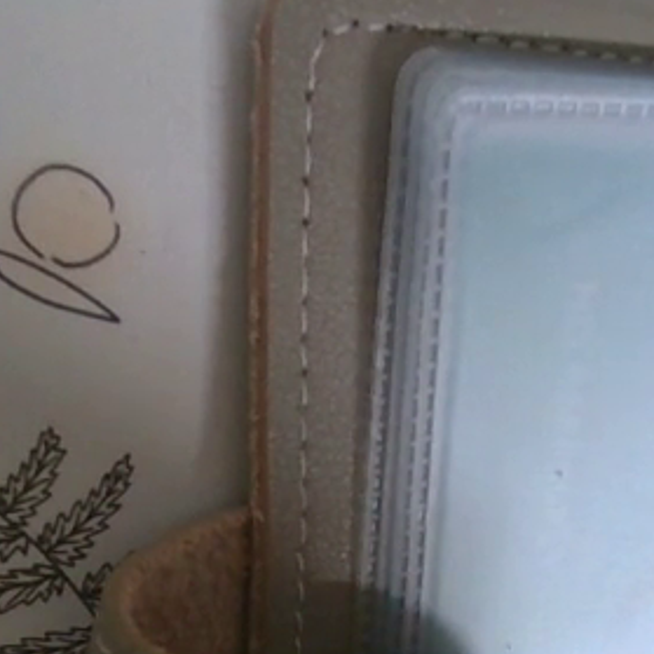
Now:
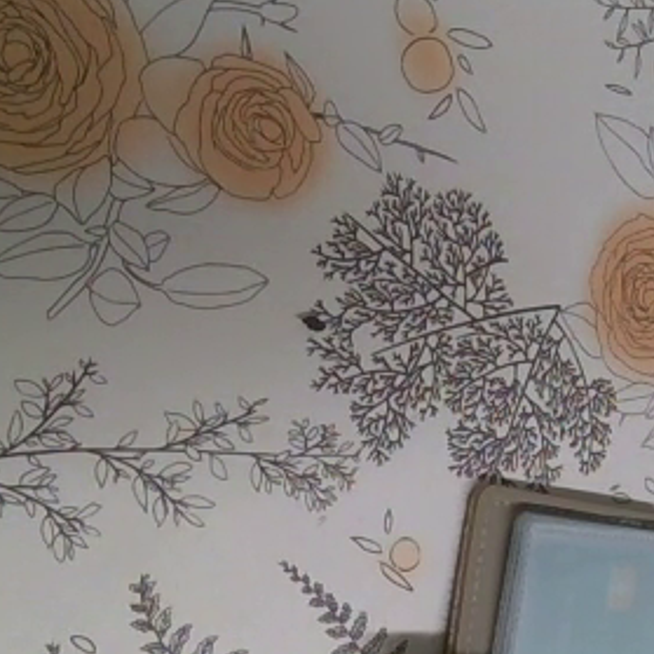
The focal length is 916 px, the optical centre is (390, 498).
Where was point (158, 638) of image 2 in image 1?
out of view
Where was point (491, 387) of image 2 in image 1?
out of view
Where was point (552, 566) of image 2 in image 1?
[524, 213]
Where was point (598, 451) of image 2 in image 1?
out of view
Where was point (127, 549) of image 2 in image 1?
out of view
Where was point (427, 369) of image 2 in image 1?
out of view
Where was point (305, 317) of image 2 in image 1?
out of view
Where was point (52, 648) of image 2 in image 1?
out of view
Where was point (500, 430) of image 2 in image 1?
out of view
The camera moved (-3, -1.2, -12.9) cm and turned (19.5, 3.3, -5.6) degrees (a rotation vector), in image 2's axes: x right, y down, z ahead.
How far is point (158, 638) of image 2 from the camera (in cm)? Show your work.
Match in image 1: out of view, so can't triangulate
Depth by eye: about 17.2 cm
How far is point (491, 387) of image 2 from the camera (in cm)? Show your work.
Match in image 1: out of view, so can't triangulate
Depth by eye: about 20.3 cm
